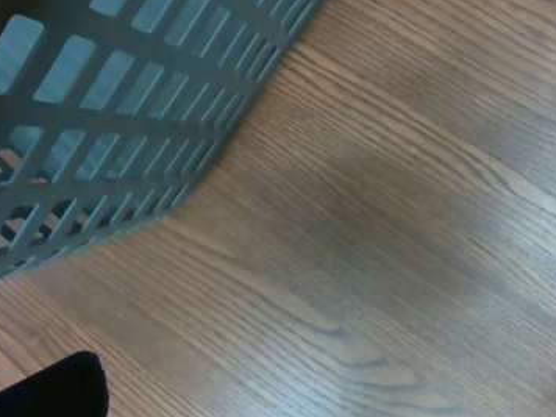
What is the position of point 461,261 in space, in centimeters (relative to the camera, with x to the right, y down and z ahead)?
(12.8, 3.7, 33.9)

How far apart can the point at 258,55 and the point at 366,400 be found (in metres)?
0.252

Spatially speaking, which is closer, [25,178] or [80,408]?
[80,408]

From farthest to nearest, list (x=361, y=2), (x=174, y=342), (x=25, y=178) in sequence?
(x=174, y=342) → (x=361, y=2) → (x=25, y=178)

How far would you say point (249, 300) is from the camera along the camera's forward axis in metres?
0.394

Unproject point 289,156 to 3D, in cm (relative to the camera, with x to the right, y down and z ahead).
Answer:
(1.0, -3.8, 37.7)

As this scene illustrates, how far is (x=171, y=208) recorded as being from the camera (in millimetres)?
385

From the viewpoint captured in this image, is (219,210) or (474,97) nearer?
(474,97)

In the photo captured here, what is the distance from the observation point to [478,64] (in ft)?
1.081

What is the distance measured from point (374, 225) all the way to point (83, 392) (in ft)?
0.928

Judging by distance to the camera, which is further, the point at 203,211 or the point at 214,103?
the point at 203,211

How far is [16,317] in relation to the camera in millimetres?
463

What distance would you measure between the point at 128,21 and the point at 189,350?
0.926 ft

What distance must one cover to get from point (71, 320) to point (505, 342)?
1.121ft

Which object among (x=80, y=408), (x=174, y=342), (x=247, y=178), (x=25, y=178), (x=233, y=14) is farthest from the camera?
(x=174, y=342)

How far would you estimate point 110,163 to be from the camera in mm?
251

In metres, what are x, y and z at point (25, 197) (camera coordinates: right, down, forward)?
(-0.096, -0.004, 0.216)

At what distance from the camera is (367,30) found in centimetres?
35.4

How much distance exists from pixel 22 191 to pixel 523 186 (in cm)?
28.5

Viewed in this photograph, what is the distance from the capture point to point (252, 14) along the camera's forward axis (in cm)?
27.7

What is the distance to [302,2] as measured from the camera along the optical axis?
32.5 cm

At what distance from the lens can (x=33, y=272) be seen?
0.456m

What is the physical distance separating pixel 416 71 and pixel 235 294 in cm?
21.3
